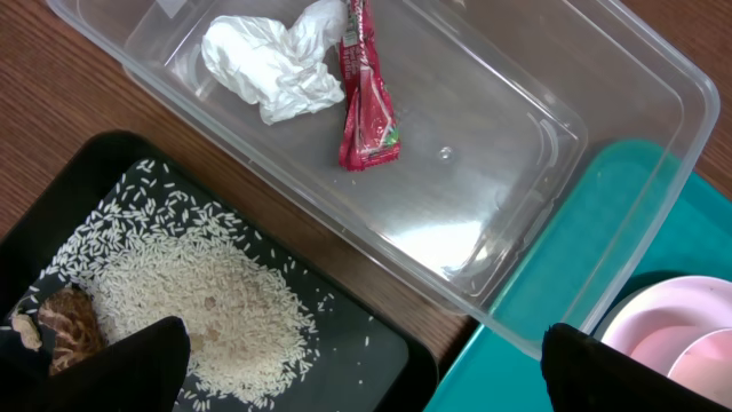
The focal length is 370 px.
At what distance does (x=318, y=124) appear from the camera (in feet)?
0.916

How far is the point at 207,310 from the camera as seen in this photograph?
0.261 m

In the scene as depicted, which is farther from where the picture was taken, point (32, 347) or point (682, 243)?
point (682, 243)

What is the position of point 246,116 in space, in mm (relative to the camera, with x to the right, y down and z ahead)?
(-89, -67, 272)

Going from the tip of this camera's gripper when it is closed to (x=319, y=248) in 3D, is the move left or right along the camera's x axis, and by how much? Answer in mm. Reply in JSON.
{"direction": "left", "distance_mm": 35}

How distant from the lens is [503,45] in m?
0.281

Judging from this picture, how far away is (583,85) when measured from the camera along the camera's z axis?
262 mm

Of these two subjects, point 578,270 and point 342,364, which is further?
point 578,270

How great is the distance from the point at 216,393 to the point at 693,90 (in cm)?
35.3

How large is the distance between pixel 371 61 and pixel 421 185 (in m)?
0.099

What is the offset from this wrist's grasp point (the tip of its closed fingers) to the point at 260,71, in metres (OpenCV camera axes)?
(-0.062, -0.114, 0.123)

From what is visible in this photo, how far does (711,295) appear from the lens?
0.295 m

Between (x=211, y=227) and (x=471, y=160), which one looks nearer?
(x=211, y=227)

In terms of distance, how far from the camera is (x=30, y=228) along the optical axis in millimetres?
222

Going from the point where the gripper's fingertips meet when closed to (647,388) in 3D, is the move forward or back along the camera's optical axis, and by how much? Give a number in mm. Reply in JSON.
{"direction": "back", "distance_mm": 33}

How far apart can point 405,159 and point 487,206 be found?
7.5 centimetres

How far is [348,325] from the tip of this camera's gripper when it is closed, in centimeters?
18.8

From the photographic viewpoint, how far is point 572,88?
0.898 ft

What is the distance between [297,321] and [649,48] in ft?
0.905

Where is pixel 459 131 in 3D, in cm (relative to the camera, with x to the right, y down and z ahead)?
(7.2, -6.0, 29.3)

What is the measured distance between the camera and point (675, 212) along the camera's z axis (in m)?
0.314

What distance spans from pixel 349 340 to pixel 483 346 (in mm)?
104

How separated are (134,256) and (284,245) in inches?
4.07

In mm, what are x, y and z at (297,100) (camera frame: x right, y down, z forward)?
(-42, -65, 226)

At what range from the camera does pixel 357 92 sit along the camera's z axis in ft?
0.811
